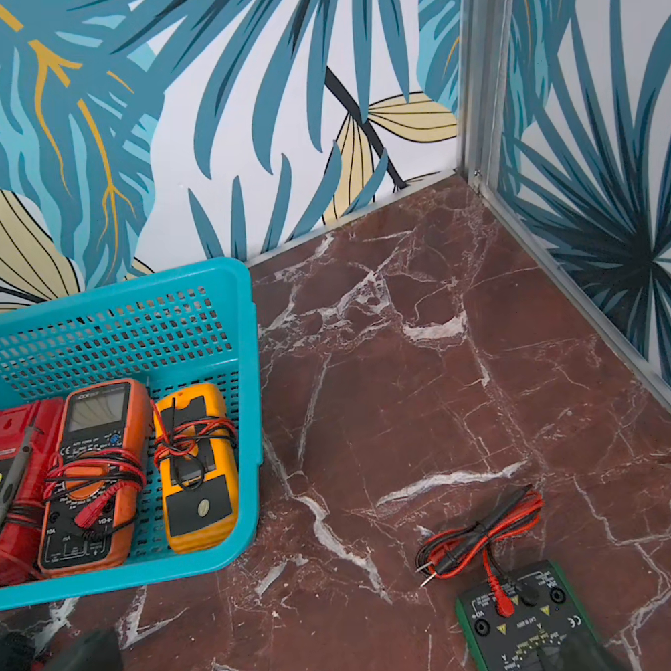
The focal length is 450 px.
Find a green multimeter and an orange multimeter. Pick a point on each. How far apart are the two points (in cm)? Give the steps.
Green multimeter: at (504, 642), depth ≈ 30.4 cm
Orange multimeter: at (98, 472), depth ≈ 40.2 cm
Difference across the image ≈ 33.7 cm
Depth difference = 40.2 - 30.4 = 9.8 cm
Distance = √(difference across the image² + depth difference²) = √(33.7² + 9.8²) = 35.1 cm
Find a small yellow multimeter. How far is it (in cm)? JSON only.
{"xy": [196, 458], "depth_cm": 40.1}
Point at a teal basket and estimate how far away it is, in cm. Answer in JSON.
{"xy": [164, 330], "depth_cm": 46.4}
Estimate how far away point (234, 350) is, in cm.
48.4
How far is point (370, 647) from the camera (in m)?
0.342
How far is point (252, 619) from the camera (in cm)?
36.9
